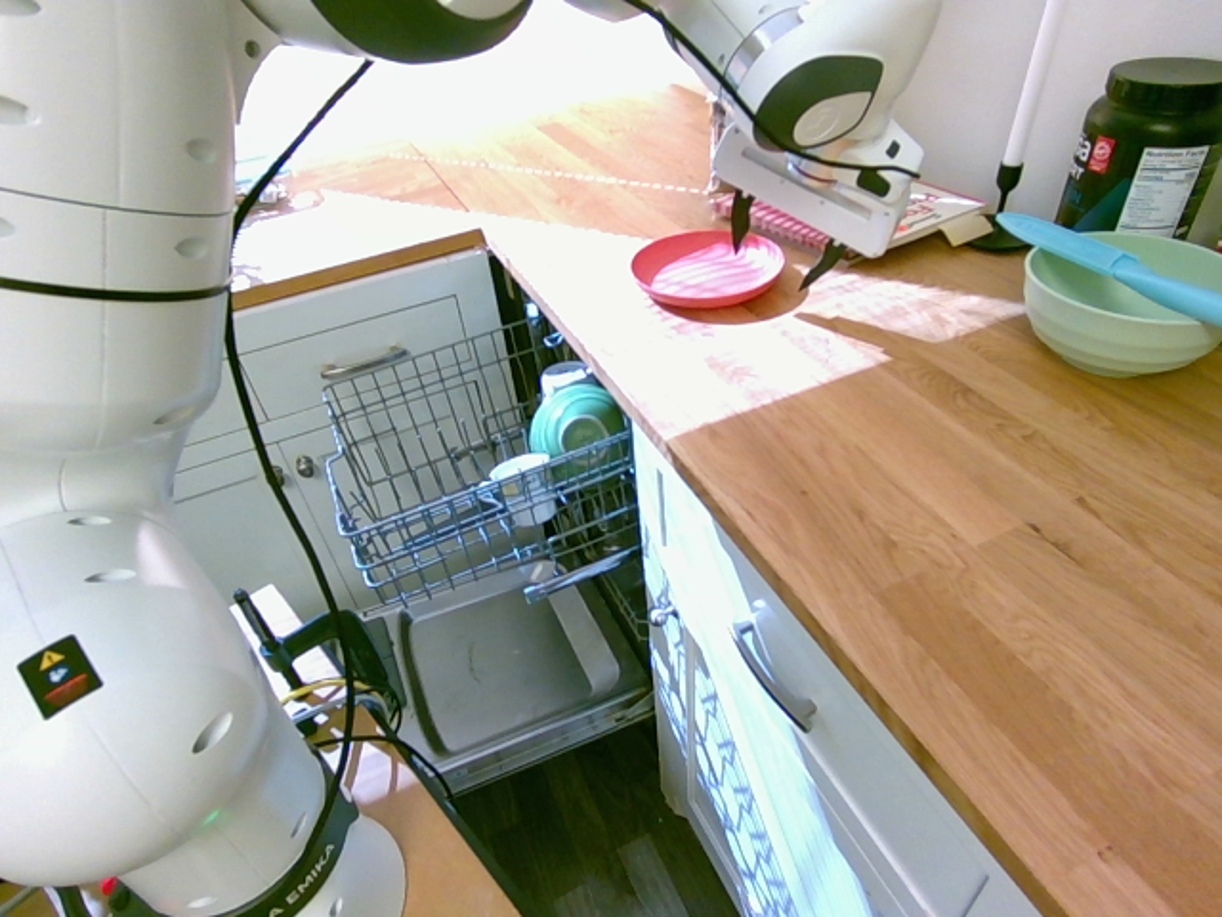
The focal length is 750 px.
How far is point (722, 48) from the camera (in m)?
0.576
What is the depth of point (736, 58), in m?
0.567
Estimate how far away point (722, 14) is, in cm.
57.2
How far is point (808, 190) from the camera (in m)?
0.735
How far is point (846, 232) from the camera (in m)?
0.747
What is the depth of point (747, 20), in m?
0.561
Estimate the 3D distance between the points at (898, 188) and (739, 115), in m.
0.175
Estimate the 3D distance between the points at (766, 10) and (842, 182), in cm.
18.9
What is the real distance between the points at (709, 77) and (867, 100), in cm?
12.6
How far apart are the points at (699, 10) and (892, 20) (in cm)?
14.5
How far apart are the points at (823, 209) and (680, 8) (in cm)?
24.4
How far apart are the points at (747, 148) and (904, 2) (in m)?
0.211
